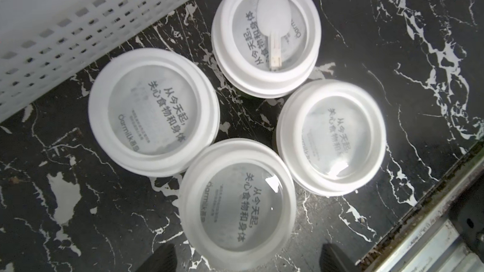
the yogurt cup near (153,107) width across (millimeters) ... 75
